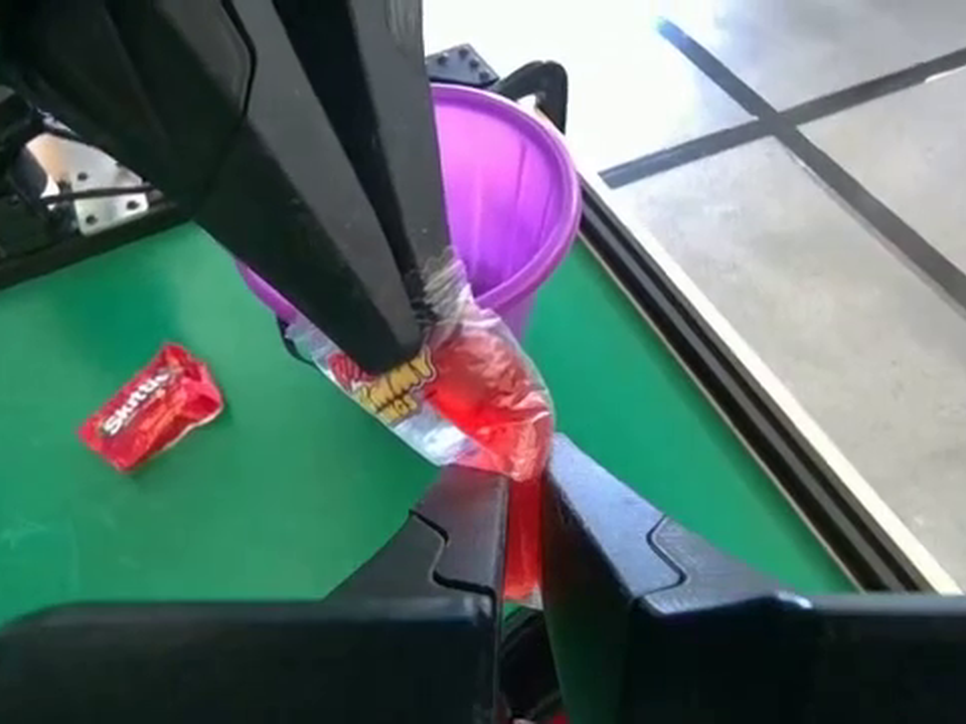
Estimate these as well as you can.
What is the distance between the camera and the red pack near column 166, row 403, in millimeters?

around 398 millimetres

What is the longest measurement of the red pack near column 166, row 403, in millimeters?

around 78 millimetres

